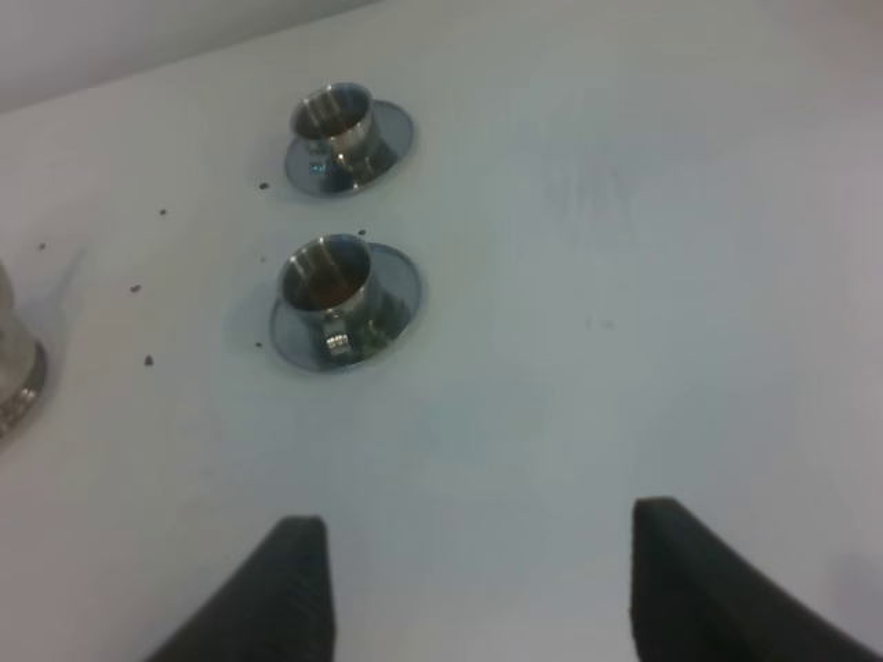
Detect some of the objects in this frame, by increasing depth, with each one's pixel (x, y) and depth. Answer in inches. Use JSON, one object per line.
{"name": "metal cup", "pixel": [333, 284], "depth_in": 18.8}
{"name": "metal saucer", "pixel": [398, 275], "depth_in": 19.9}
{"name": "metal cup", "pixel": [335, 124], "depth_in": 22.2}
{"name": "metal saucer", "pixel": [396, 127], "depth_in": 23.5}

